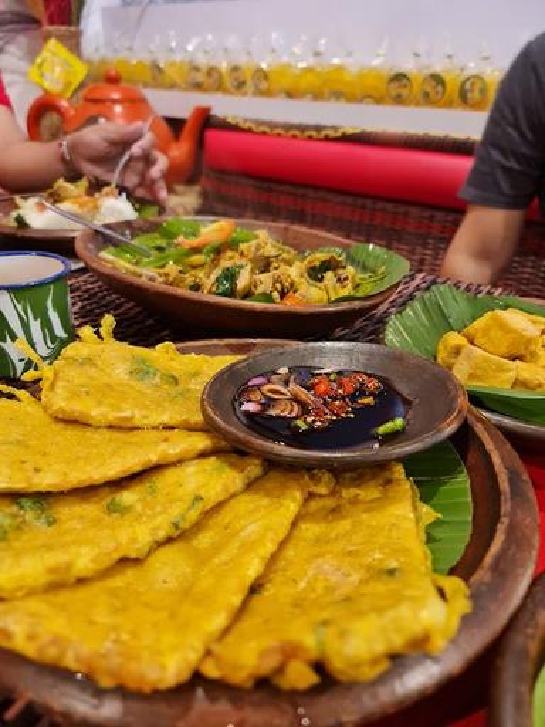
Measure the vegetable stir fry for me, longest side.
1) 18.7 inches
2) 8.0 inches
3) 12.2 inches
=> 2
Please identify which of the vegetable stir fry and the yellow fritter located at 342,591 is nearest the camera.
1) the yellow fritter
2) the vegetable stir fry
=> 1
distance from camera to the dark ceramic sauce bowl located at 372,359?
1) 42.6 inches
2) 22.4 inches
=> 2
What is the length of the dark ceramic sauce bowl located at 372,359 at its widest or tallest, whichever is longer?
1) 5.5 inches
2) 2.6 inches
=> 1
